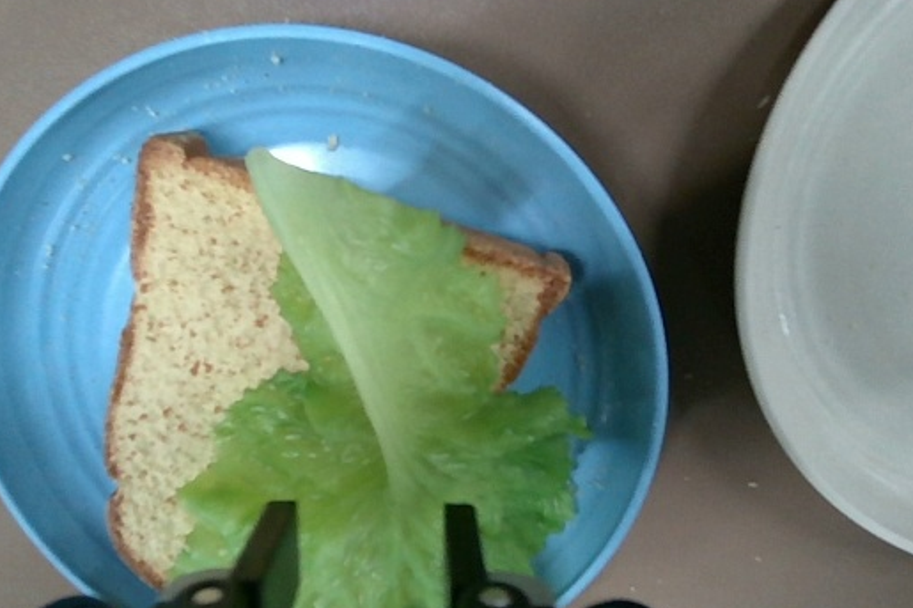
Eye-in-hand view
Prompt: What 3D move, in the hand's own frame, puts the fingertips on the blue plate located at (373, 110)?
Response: Move 0.001 m left, 0.106 m up and 0.032 m forward.

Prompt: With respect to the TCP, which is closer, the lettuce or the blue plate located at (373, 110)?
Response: It's the lettuce that's closer.

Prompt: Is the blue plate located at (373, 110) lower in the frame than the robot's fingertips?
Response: No.

